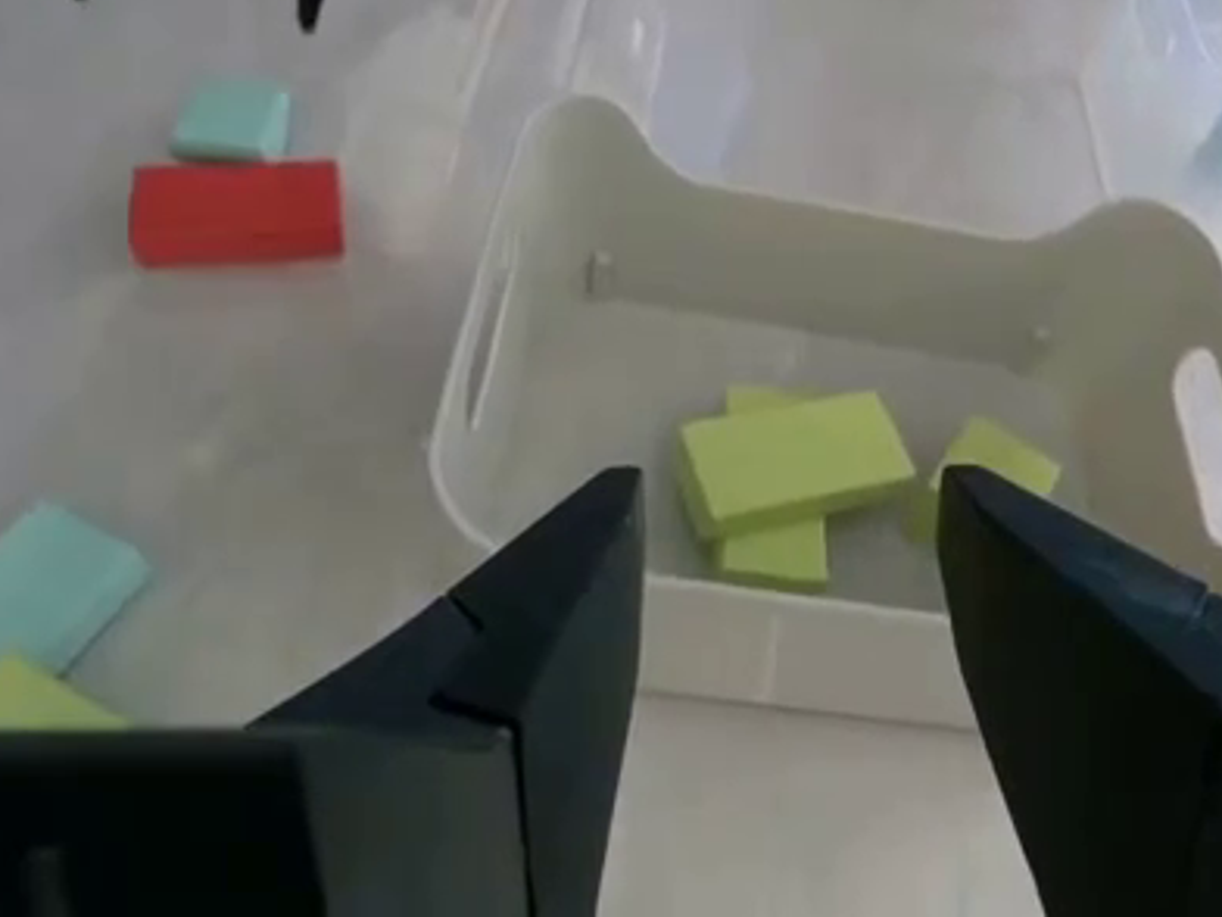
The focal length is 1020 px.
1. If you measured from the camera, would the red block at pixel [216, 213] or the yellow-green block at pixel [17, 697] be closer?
yellow-green block
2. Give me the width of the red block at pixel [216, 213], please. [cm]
3.1
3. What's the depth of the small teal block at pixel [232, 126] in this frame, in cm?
32.9
